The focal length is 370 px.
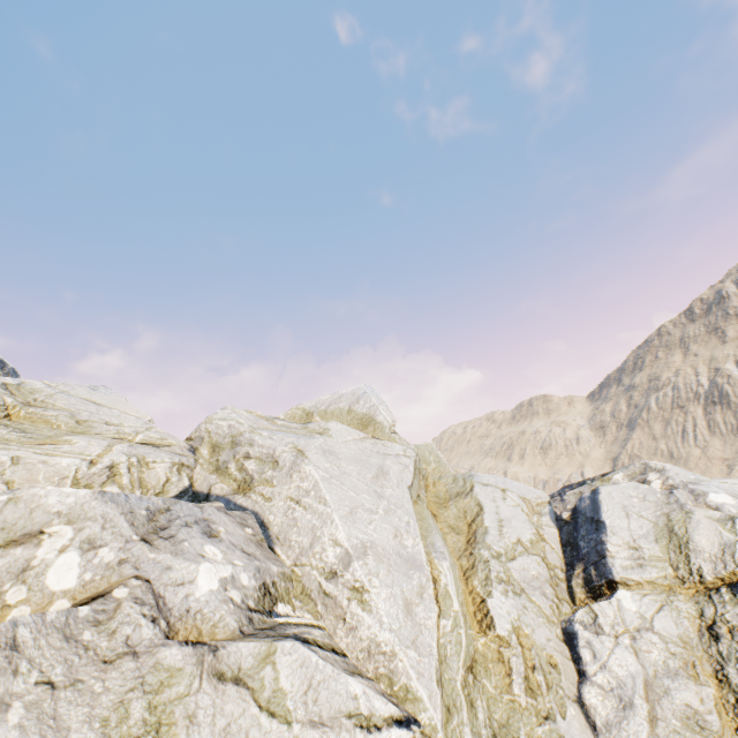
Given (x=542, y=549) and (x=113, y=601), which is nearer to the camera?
(x=113, y=601)

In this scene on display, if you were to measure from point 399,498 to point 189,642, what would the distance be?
5.70m

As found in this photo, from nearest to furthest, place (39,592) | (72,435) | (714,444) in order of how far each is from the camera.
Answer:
(39,592), (72,435), (714,444)

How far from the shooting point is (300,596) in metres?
7.41

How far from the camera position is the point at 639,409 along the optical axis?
7306 cm

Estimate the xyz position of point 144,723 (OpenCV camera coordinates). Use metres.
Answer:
(-3.02, 4.77, 4.97)

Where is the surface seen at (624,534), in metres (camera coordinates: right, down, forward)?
(6.71, 4.34, 9.69)

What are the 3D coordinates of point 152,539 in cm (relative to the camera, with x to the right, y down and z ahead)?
(-407, 320, 695)

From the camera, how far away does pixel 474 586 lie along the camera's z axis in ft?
29.8

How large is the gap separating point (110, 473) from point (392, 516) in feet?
23.1

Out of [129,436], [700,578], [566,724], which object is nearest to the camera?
[566,724]

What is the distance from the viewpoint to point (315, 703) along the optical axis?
5.57 meters

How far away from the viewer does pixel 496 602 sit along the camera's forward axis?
8594 millimetres

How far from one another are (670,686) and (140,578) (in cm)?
991

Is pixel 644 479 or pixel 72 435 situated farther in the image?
pixel 644 479

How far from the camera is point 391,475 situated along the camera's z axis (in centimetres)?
1085

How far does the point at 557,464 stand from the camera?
78.2m

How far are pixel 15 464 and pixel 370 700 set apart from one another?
8.60 meters

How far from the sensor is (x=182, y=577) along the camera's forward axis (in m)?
6.48

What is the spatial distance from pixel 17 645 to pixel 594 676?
9983 millimetres

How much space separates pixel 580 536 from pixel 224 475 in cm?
1055

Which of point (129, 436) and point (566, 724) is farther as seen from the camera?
point (129, 436)

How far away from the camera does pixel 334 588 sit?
289 inches
